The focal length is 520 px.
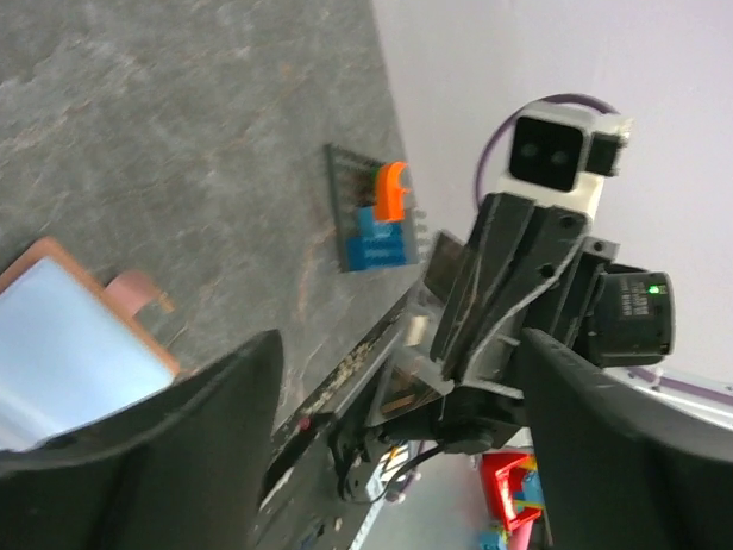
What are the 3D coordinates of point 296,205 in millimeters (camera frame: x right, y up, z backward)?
(-59, 60, -455)

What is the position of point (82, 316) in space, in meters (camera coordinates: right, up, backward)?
(-0.135, -0.020, -0.256)

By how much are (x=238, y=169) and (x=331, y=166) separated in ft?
0.451

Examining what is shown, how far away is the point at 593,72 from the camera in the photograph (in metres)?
0.619

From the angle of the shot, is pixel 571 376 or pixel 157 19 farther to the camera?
pixel 157 19

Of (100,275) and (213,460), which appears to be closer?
(213,460)

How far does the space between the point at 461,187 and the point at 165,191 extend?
0.481m

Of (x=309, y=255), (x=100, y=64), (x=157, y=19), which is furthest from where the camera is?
(x=309, y=255)

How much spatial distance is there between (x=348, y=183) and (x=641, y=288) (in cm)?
30.6

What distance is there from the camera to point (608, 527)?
8.3cm

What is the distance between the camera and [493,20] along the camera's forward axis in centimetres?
64.4

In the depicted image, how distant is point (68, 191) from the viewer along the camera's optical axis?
27.0 centimetres

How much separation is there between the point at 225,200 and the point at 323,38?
25.5 cm

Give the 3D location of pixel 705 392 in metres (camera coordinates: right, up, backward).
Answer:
(0.277, -0.096, -0.397)

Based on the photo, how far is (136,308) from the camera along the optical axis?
11.62 inches

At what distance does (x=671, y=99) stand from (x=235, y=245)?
1.794 feet

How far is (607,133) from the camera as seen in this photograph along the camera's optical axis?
27.0cm

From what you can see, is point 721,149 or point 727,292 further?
point 727,292

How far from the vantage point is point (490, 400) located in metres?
0.444

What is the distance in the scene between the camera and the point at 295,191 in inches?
17.91

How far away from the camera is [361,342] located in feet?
1.749

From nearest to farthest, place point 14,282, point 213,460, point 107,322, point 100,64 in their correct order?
1. point 213,460
2. point 14,282
3. point 107,322
4. point 100,64

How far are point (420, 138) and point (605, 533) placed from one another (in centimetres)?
68.4
